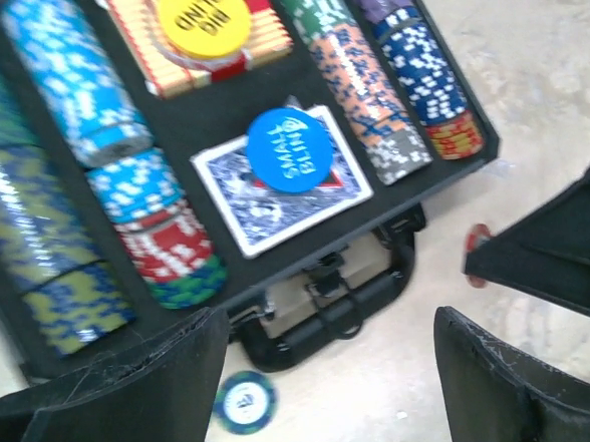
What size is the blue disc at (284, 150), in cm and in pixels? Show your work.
Real span ≈ 5.0 cm
Endpoints: (246, 150), (333, 150)
Apparent span = 333 - 246 = 87 px
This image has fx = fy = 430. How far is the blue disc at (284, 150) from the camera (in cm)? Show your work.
Depth = focal length · real span / apparent span = 430 · 5.0 / 87 = 24.7 cm
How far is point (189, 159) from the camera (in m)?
0.25
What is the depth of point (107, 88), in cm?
22.5
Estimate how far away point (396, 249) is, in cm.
30.2
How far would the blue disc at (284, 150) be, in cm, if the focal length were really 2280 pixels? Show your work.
Depth = focal length · real span / apparent span = 2280 · 5.0 / 87 = 131.0 cm
